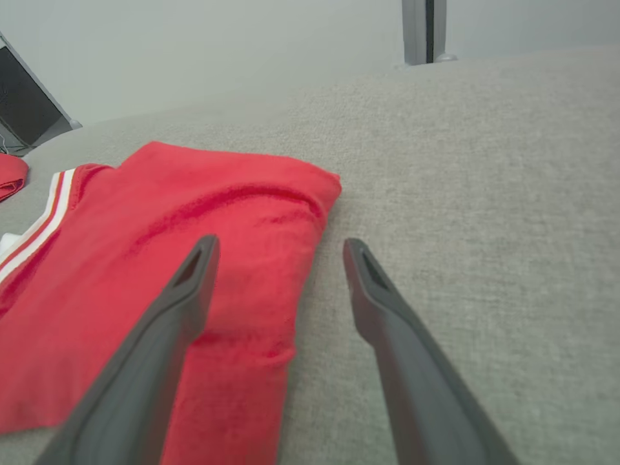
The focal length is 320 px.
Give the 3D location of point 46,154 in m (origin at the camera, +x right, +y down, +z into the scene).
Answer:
(-0.371, -0.110, 0.407)

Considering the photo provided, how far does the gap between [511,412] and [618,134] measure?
0.507ft

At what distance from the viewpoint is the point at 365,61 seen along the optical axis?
1.841 feet

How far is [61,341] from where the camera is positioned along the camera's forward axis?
12.5 centimetres

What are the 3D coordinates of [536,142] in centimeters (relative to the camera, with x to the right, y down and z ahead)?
(11.9, -4.8, 17.2)

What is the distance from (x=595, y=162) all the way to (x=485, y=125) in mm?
58

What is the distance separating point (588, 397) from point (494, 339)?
29mm

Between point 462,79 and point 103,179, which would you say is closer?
point 103,179

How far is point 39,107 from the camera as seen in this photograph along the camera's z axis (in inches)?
58.71

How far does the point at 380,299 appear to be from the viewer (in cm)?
8.4

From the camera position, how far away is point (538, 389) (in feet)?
0.333

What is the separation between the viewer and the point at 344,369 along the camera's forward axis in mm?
118

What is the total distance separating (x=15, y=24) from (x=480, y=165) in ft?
3.565

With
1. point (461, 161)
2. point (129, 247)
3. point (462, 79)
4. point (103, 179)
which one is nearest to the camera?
point (129, 247)

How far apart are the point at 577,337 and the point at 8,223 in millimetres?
425

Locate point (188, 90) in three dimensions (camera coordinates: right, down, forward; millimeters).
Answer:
(-282, -332, 710)

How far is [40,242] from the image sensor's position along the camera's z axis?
0.182m

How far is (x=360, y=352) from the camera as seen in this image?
0.120 meters

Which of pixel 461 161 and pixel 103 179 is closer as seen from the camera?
pixel 461 161

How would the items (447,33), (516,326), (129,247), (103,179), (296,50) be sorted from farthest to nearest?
(296,50) → (447,33) → (103,179) → (129,247) → (516,326)

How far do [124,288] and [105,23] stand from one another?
2.574ft

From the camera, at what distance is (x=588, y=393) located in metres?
0.098

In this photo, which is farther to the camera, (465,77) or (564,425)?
(465,77)
